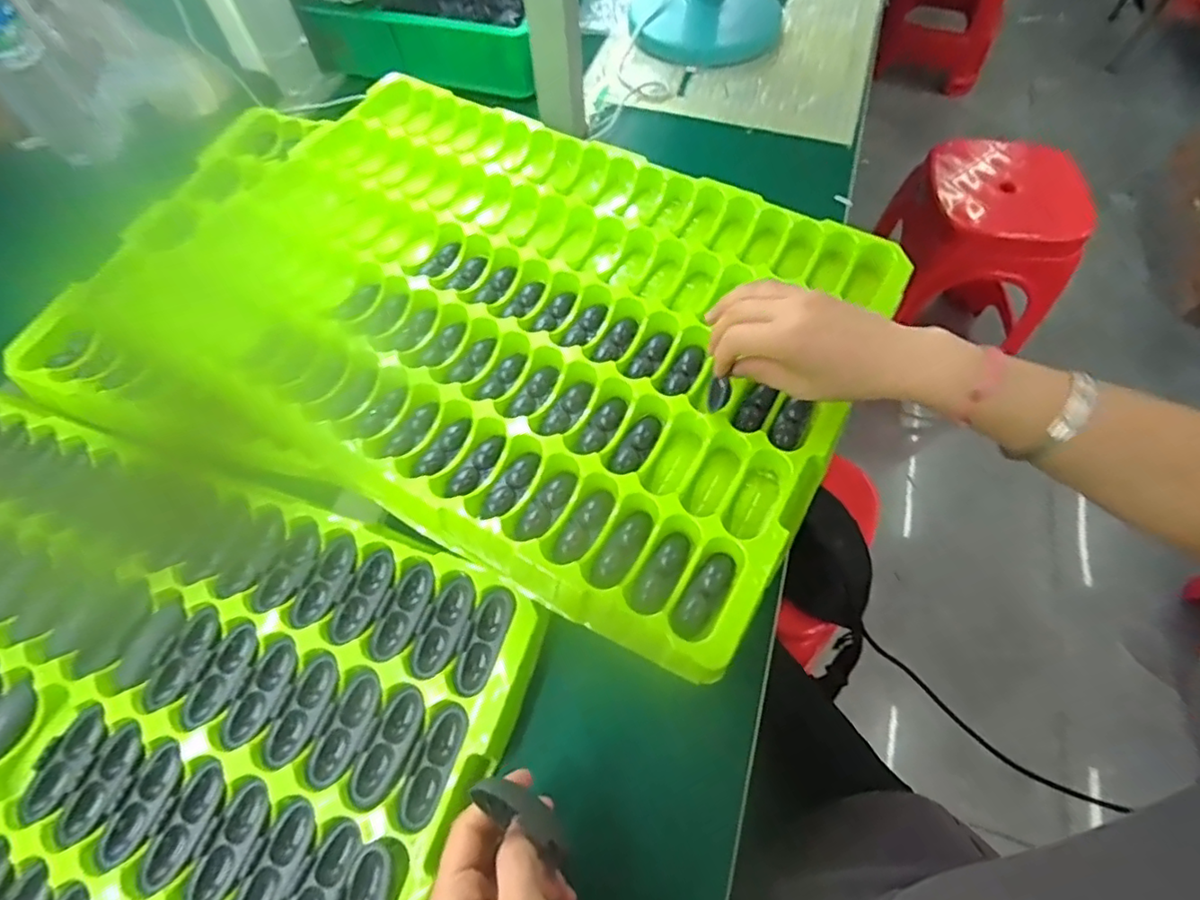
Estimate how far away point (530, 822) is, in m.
0.284
